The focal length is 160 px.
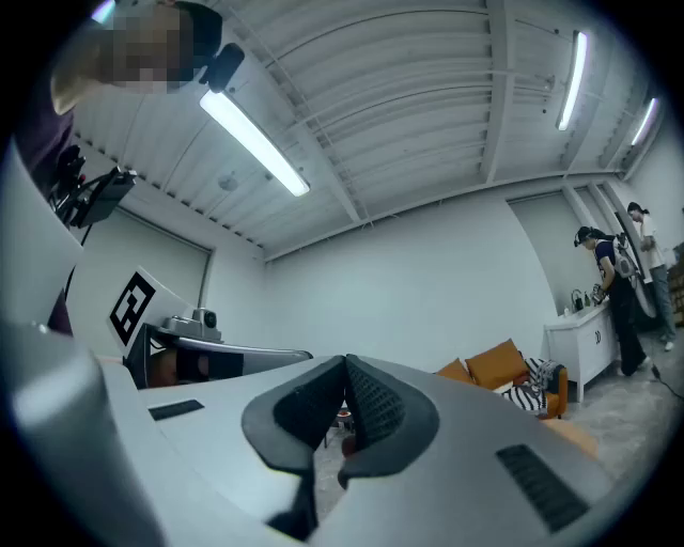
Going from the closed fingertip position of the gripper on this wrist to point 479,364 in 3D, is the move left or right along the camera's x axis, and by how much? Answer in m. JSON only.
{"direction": "right", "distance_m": 1.284}

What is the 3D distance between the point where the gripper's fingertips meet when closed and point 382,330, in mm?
1883

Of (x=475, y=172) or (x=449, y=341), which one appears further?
(x=475, y=172)

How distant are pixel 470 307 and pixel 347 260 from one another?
1.684 m

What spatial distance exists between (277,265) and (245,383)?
3.183m

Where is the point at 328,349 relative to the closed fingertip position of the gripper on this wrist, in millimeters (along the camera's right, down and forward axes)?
(-241, 916, 1927)

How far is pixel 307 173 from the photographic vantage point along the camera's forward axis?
1659mm

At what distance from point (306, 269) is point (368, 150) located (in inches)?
75.37

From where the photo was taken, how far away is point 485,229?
166.9 centimetres

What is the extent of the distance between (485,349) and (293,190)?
8.462 feet

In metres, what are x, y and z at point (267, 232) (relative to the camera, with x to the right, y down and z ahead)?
(-1.342, -0.748, 2.525)

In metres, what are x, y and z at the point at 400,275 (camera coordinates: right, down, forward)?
(0.659, -0.019, 1.969)

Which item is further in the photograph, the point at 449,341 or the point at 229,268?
the point at 229,268

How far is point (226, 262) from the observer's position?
7.255 ft

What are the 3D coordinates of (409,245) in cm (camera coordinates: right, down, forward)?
(82.0, -41.4, 203.5)

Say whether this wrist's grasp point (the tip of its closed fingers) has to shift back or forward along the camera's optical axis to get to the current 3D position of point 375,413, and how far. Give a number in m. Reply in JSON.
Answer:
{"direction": "back", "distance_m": 0.037}

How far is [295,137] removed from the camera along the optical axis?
1257 millimetres

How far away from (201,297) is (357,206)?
2.637m

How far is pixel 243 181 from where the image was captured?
1.573m

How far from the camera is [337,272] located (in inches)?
92.59

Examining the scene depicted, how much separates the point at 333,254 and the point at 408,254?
1104 mm

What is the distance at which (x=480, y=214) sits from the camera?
5.721 ft

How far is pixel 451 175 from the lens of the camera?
1.775m

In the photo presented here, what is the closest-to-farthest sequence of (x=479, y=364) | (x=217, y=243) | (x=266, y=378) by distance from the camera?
(x=266, y=378) < (x=479, y=364) < (x=217, y=243)

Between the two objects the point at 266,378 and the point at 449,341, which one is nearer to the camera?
the point at 266,378

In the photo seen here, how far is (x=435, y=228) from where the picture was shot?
6.418 feet

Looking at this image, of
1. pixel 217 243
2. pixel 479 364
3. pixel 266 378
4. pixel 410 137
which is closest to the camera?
pixel 266 378
